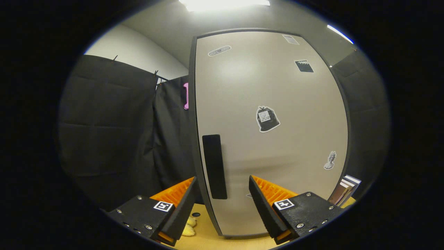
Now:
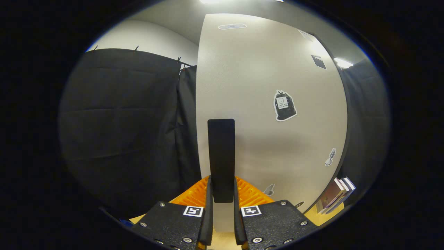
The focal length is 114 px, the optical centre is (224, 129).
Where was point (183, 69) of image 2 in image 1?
[159, 83]
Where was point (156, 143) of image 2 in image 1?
[135, 164]
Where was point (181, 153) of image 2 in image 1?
[162, 175]
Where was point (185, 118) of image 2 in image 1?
[163, 137]
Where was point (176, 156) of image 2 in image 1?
[157, 177]
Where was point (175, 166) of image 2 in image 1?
[158, 189]
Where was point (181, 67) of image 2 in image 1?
[158, 81]
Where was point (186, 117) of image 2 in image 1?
[164, 136]
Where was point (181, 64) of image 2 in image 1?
[158, 78]
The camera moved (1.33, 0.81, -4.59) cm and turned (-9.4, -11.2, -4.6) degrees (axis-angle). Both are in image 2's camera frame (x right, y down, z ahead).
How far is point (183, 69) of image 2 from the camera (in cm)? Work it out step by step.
Match in image 1: (159, 83)
Lens distortion: too large to triangulate
Depth by eye ≈ 116.3 cm
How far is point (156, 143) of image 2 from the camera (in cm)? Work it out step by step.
Match in image 1: (135, 164)
Lens distortion: too large to triangulate
Depth by eye ≈ 86.0 cm
